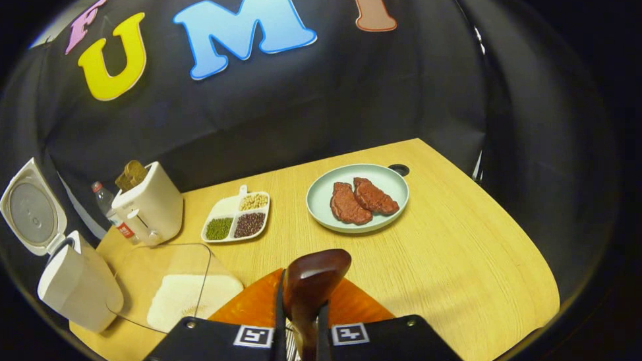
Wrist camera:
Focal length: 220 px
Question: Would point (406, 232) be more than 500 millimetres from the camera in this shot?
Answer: nope

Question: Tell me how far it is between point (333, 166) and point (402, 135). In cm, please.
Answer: roughly 26.6 centimetres

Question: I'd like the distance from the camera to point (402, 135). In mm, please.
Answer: roughly 618 millimetres

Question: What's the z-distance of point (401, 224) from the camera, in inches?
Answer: roughly 13.2 inches

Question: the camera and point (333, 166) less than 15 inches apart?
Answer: nope

